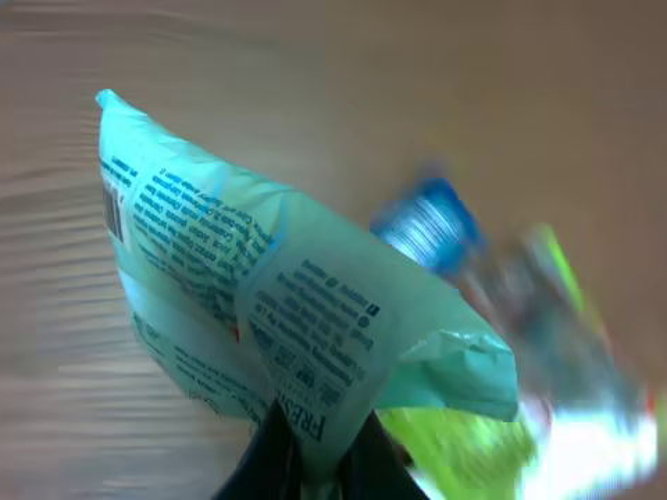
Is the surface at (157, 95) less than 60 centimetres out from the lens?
Yes.

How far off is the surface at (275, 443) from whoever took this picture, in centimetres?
6.9 centimetres.

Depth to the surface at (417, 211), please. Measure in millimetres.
265 millimetres.

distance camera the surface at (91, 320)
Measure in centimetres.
26.4 centimetres.

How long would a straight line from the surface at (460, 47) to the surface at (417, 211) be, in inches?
5.7 inches.

